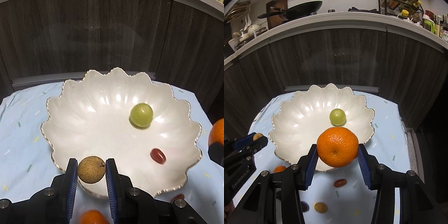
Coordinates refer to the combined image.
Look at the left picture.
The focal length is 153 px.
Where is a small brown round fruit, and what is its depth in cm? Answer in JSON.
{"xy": [91, 173], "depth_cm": 10.7}
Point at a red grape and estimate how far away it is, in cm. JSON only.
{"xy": [157, 155], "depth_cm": 25.1}
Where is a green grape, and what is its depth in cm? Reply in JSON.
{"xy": [141, 114], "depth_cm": 28.4}
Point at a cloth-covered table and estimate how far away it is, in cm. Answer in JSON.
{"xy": [6, 149], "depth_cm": 27.1}
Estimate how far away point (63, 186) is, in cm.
8.0
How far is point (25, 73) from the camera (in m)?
0.518
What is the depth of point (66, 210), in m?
0.065
